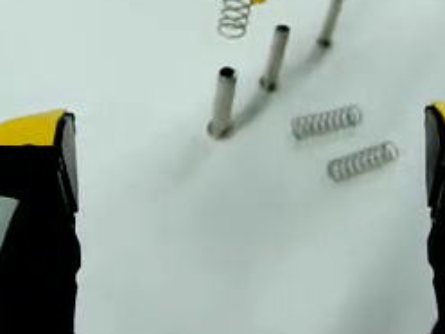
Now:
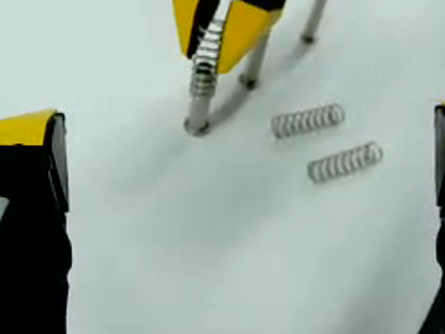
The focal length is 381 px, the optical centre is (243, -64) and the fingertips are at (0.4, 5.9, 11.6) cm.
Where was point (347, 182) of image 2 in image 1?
[365, 180]
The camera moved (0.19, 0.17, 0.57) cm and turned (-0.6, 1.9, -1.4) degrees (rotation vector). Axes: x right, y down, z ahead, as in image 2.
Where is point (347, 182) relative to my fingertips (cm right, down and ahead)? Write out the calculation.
Same point in image 1: (365, 180)
Lens distortion: too large to triangulate
Depth ≈ 20.6 cm
Right of the camera ≈ 6.8 cm
Down from the camera ≈ 16.1 cm
From the fingertips = (right, down, depth) − fingertips = (6.8, 16.1, 20.6) − (0.4, 5.9, 11.6) = (6.4, 10.2, 9.0) cm
Between the fingers? no
